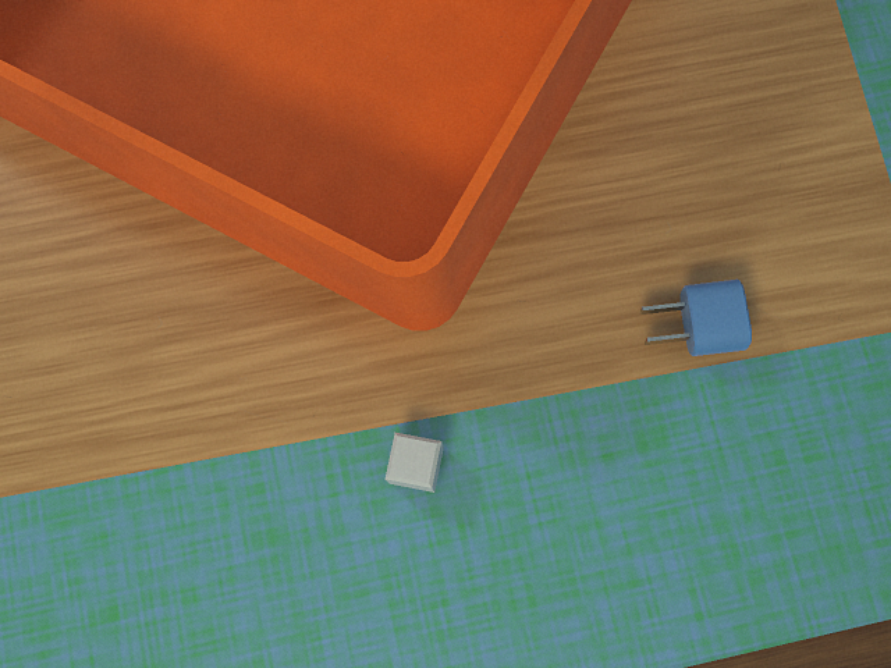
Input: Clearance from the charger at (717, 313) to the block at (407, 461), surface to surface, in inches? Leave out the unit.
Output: 3.5
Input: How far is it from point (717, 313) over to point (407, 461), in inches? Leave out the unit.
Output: 5.2
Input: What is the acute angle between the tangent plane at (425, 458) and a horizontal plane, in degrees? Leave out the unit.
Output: 1
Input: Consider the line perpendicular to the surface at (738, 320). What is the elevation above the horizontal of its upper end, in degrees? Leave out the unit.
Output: 89
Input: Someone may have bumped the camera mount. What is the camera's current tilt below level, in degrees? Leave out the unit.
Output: 75
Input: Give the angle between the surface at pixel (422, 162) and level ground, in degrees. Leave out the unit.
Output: 0
